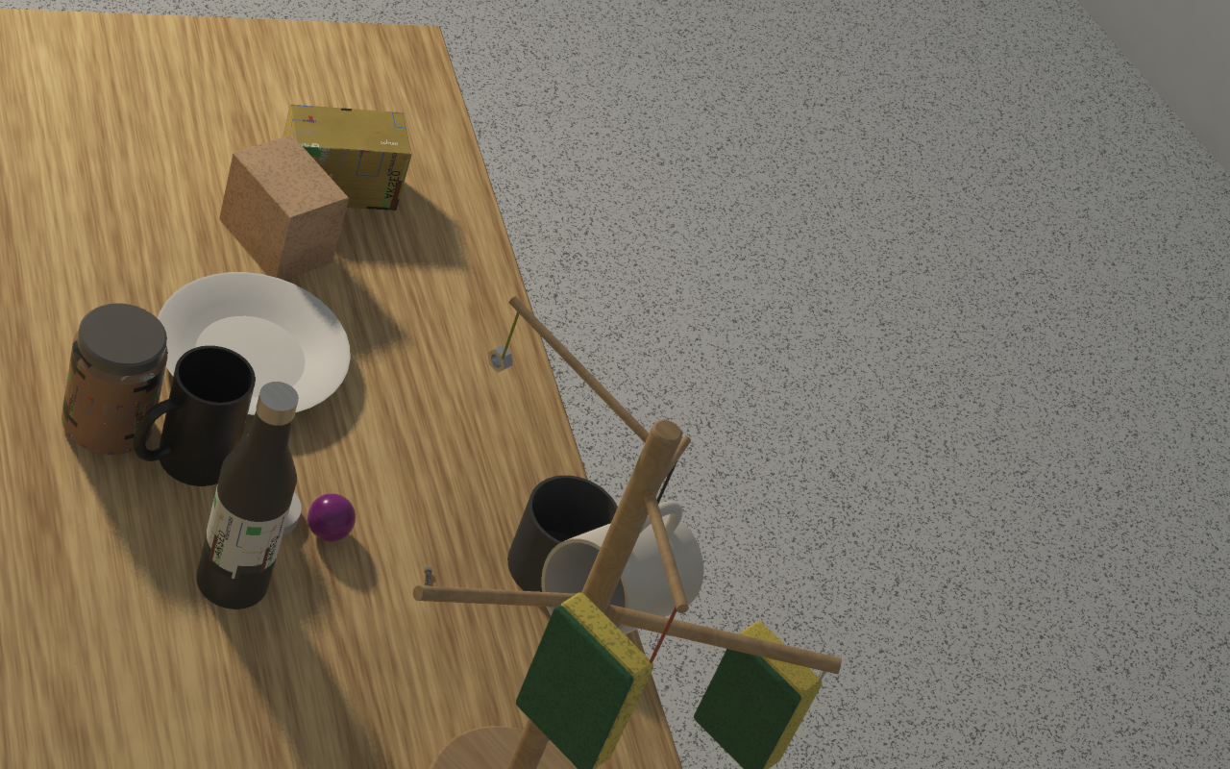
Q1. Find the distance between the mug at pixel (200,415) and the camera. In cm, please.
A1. 196 centimetres

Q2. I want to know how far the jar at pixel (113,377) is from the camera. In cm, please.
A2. 195 centimetres

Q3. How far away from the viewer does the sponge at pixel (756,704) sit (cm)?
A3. 173 centimetres

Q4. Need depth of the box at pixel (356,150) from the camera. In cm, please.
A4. 225 centimetres

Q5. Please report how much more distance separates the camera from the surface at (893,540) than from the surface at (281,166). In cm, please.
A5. 131 centimetres

